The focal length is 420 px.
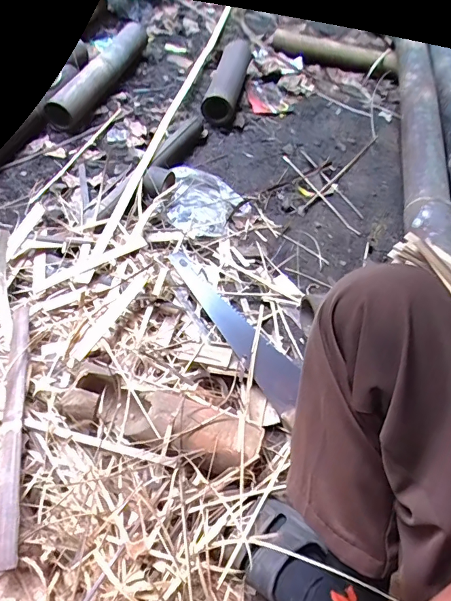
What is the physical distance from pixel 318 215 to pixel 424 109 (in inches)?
15.99

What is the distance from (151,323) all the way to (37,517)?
12.56 inches

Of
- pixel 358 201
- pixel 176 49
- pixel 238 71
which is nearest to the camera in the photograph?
pixel 358 201

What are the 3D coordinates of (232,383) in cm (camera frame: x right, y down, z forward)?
(1.2, 13.6, 68.6)

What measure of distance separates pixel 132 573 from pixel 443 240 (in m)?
0.711

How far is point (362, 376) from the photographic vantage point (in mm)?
343

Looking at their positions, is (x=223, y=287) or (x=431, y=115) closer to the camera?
(x=223, y=287)

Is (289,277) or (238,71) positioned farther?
(238,71)

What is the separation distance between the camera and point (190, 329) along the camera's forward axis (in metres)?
0.738

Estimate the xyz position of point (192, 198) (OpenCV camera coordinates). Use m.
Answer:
(-0.074, -0.229, 0.935)

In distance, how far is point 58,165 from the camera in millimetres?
990

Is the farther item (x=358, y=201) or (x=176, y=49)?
(x=176, y=49)

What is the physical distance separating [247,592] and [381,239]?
71.8 centimetres

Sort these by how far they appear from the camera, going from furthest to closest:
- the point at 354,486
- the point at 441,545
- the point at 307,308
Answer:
the point at 307,308 → the point at 354,486 → the point at 441,545

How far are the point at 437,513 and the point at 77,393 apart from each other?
460 millimetres

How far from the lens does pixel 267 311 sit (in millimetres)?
792

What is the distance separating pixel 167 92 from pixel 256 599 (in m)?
1.185

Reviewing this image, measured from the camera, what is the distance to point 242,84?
1163 mm

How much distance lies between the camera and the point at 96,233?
2.638 feet

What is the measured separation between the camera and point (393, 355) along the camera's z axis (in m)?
0.332

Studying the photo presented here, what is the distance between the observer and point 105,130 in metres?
1.067

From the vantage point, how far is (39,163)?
98.8cm

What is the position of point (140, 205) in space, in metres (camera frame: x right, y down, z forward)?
(-0.175, -0.196, 0.860)
